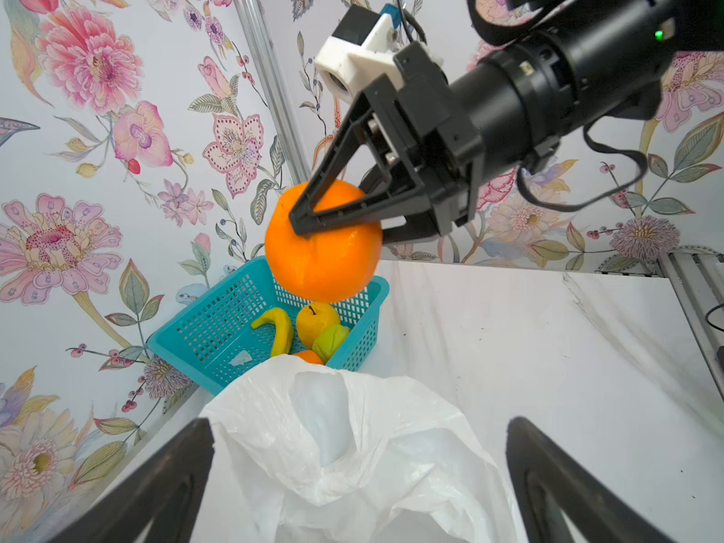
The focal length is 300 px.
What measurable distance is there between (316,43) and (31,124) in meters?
0.47

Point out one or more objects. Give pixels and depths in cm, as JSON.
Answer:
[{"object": "orange", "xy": [322, 254], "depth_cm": 18.6}]

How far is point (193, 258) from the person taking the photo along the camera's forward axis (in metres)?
0.59

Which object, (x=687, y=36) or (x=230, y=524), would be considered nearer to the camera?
(x=687, y=36)

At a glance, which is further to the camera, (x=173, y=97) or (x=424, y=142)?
(x=173, y=97)

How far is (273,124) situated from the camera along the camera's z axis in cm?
71.8

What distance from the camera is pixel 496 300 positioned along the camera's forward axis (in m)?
0.55

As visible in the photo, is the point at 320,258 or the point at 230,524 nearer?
the point at 320,258

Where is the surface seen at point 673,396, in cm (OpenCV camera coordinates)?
(36.3, 13.6, 36.1)

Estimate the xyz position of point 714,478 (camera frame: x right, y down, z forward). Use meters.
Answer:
(0.337, 0.184, 0.298)

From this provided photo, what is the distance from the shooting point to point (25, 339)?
1.303ft

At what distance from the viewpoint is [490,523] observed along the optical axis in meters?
0.23

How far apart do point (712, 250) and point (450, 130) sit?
2.176 feet

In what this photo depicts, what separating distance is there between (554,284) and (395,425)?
0.43 metres

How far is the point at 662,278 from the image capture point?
49.7 centimetres

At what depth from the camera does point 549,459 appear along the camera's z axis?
0.251ft

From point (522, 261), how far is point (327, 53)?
60.9cm

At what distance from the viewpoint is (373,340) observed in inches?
19.91
